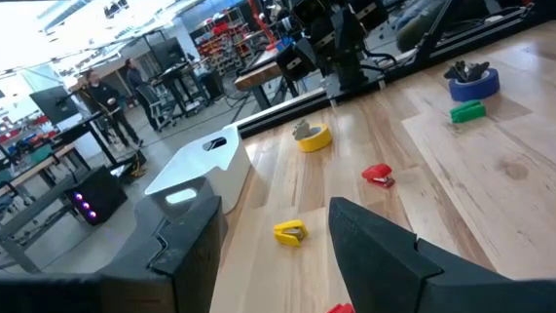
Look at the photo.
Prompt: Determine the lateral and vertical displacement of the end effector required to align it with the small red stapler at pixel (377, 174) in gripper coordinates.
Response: Right 14.7 centimeters, down 9.5 centimeters.

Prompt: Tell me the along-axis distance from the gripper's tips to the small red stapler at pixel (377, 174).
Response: About 27.4 centimeters.

